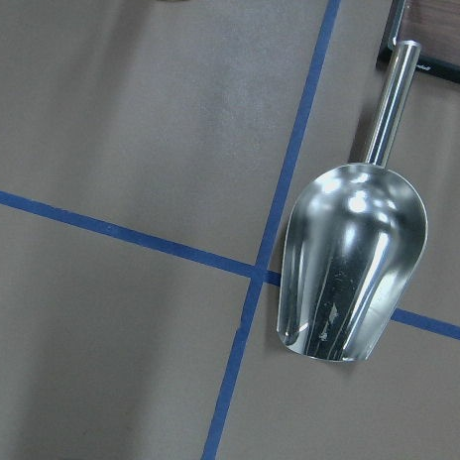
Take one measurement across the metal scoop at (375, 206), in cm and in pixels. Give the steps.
Real size ≈ 8.2 cm
Edge pixels: (318, 178), (425, 231)
Size in pixels = sqrt((425 - 318)^2 + (231 - 178)^2) = 119 px
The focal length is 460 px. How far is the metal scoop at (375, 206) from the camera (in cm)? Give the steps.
Distance = focal length * real size / size in pixels = 460 * 8.2 / 119 = 31.7 cm
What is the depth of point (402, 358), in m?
0.350
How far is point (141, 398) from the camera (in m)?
0.343
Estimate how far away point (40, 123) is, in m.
0.371
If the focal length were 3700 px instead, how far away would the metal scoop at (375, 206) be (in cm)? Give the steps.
Distance = focal length * real size / size in pixels = 3700 * 8.2 / 119 = 255.0 cm
